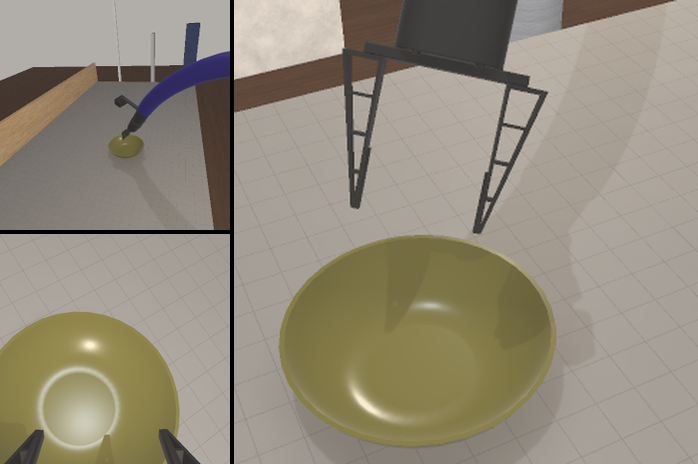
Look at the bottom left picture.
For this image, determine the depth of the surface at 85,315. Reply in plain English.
About 9.4 inches.
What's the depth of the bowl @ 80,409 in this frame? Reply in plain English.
Roughly 9.8 inches.
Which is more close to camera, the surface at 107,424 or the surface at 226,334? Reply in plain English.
I'd say the surface at 107,424.
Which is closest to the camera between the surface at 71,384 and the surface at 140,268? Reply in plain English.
It's the surface at 71,384.
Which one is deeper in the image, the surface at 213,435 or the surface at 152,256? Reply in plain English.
The surface at 152,256 is more distant.
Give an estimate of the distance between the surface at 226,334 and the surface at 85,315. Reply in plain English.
Just about 6.5 inches.
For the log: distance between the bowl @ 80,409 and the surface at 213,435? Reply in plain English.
Around 5.3 inches.
